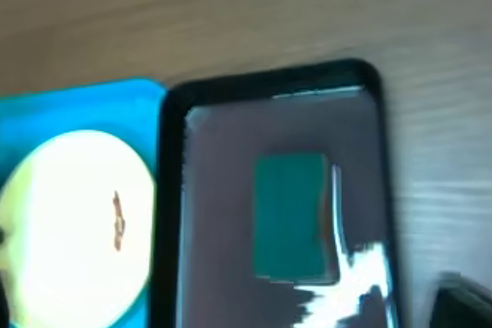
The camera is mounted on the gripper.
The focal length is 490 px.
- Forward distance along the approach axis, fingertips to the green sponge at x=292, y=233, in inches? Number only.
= 8.3
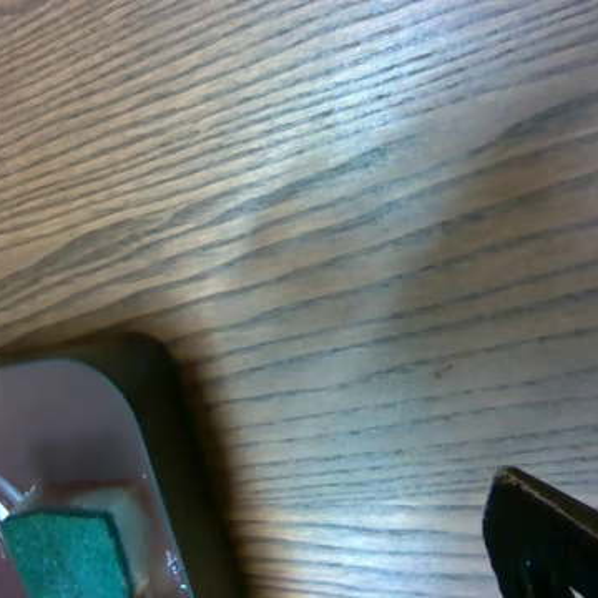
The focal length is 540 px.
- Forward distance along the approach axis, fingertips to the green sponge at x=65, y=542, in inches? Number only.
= 3.0
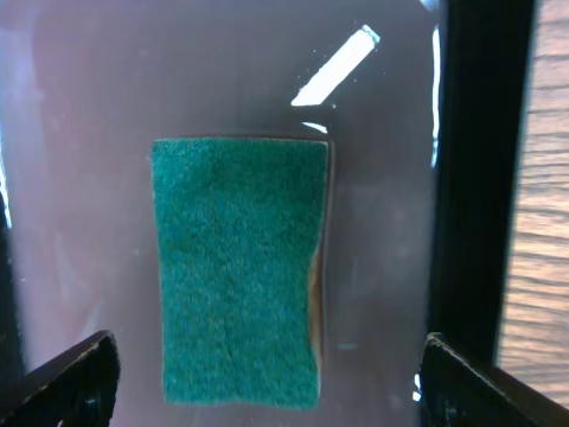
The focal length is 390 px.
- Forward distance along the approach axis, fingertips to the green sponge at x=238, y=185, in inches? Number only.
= 1.5
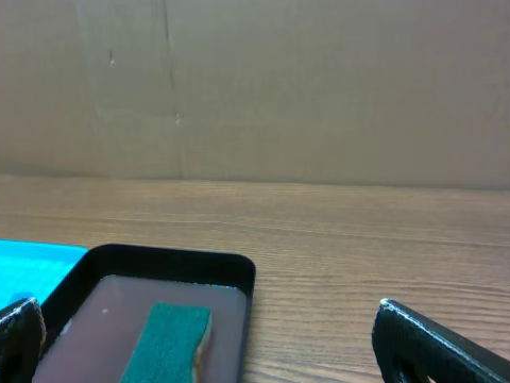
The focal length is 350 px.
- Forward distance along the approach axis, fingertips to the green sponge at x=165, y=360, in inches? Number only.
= 4.3
